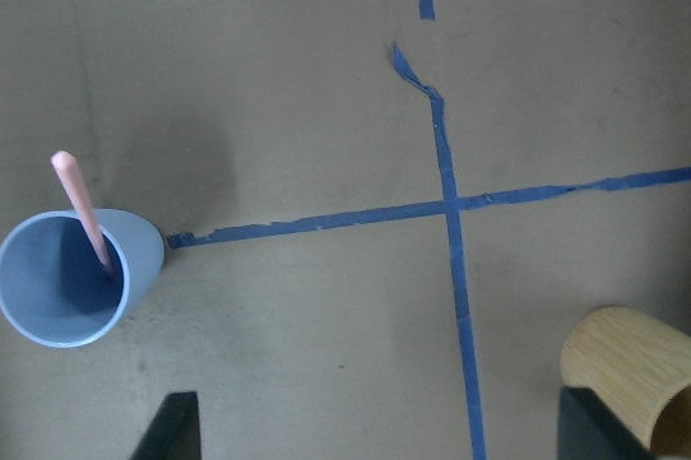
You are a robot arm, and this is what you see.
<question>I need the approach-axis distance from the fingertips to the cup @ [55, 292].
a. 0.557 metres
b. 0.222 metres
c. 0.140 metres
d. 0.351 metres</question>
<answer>b</answer>
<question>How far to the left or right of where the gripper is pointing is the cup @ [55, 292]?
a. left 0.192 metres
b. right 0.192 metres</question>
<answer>a</answer>
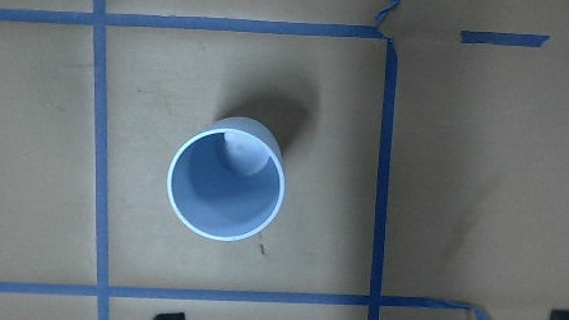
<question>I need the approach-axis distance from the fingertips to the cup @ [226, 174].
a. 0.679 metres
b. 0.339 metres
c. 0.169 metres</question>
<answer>b</answer>
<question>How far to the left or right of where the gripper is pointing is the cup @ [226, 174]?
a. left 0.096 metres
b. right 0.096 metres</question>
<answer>a</answer>
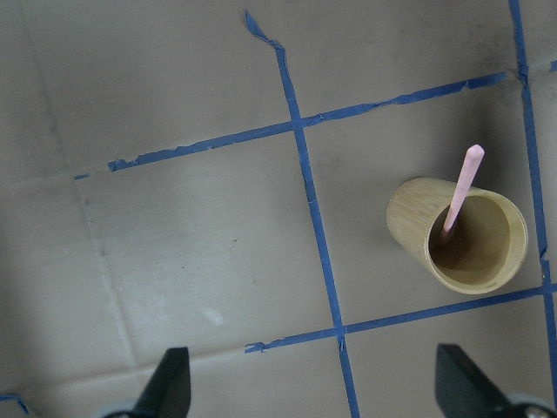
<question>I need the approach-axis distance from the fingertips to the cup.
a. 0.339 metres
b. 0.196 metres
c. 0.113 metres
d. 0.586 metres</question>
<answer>b</answer>
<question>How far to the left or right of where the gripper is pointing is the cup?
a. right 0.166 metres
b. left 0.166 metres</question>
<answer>a</answer>
